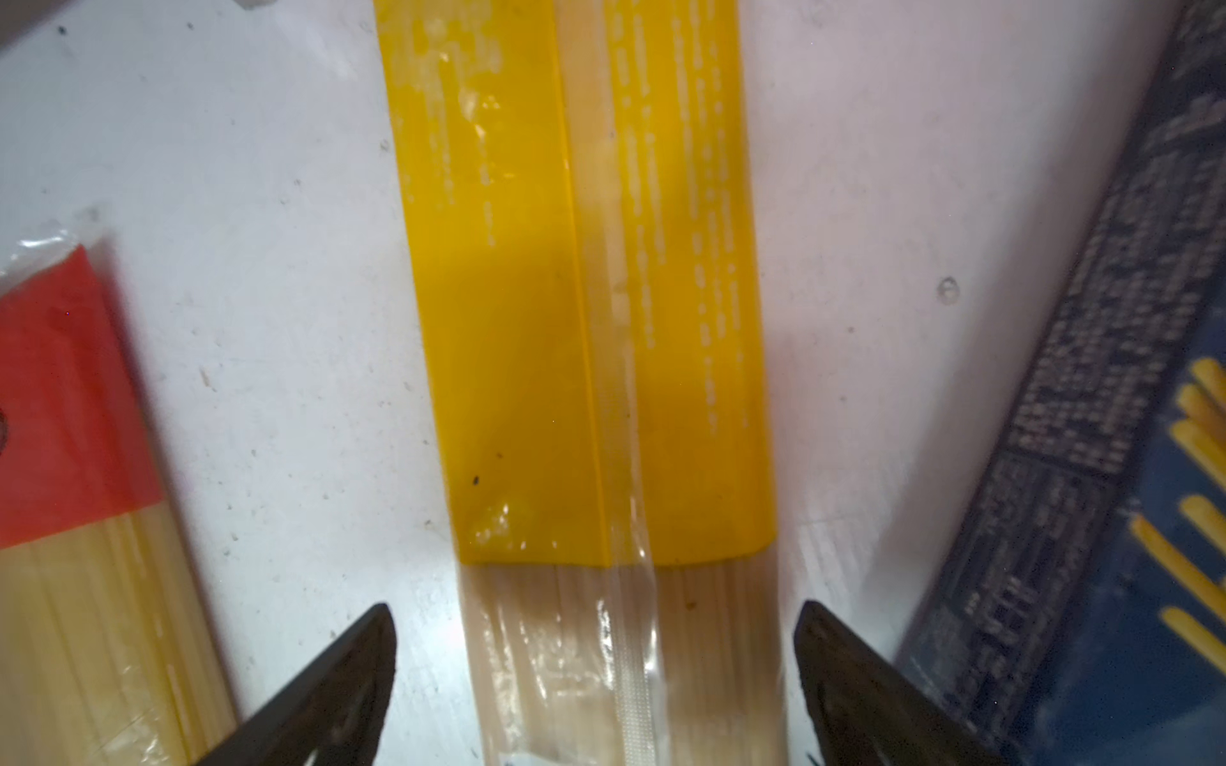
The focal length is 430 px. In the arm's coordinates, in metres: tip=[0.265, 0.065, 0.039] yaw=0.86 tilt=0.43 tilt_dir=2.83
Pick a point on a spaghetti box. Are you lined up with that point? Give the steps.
Spaghetti box: pixel (1066, 645)
Spot straight below the gripper: (587, 611)
Gap right in the image ≈ 0.089 m
Gap up in the image ≈ 0.007 m, after correcting for the viewing angle (in raw pixels, the point is below the landing spot)
Image right, in the arm's axes = (cos(yaw), sin(yaw)) = (cos(0.86), sin(0.86)) = (0.652, 0.758)
Image up, in the arm's axes = (-sin(yaw), cos(yaw)) = (-0.758, 0.652)
Move = gap right × image right + gap up × image up = 0.089 × (0.652, 0.758) + 0.007 × (-0.758, 0.652) = (0.053, 0.072) m
New position = tip + move = (0.265, 0.065) + (0.053, 0.072) = (0.318, 0.137) m
Length of the move = √(0.053² + 0.072²) = 0.089 m
Lined up (within 0.02 m)? 0.089 ≥ 0.02, so no
